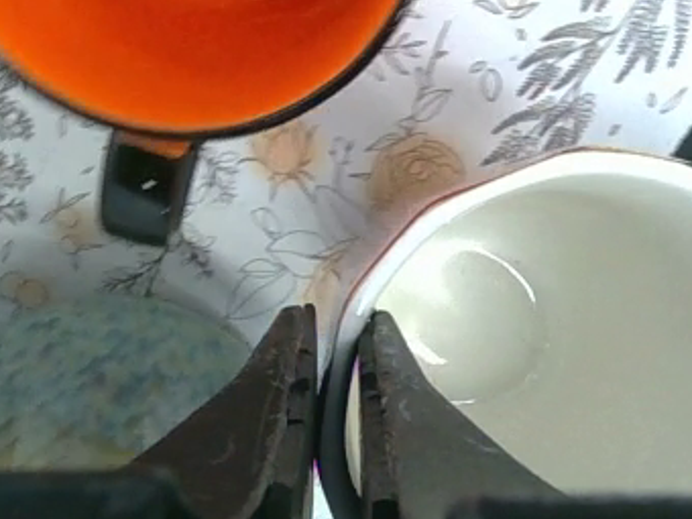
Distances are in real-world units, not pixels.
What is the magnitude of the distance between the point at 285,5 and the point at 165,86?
6.0cm

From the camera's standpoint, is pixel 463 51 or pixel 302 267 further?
pixel 302 267

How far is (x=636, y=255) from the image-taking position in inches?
6.55

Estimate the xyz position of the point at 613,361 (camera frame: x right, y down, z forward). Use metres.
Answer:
(0.057, 0.021, 0.187)

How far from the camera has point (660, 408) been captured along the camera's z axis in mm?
176

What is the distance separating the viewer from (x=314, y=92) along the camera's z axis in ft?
0.489

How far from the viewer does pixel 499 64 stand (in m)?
0.233

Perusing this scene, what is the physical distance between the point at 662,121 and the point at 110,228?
15.2cm

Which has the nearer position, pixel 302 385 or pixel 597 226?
pixel 302 385

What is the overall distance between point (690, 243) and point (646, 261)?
0.054 feet

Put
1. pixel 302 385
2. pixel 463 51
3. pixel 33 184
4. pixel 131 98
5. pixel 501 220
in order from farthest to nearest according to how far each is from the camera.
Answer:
1. pixel 33 184
2. pixel 463 51
3. pixel 501 220
4. pixel 131 98
5. pixel 302 385

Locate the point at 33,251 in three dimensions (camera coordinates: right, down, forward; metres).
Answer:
(-0.093, -0.003, 0.262)

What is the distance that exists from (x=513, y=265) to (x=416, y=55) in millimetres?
65

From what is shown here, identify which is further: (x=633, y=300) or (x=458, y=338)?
(x=458, y=338)

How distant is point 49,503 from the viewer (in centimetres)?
3.4

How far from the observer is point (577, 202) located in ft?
0.549

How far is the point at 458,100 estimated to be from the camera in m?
0.238

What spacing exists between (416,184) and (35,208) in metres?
0.111

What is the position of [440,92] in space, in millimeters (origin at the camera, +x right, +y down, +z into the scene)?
(26, -46, 237)

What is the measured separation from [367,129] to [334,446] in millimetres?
134

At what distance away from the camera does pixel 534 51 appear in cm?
23.1

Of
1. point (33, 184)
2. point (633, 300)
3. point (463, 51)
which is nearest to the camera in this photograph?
point (633, 300)

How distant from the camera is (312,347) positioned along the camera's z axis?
0.124 m
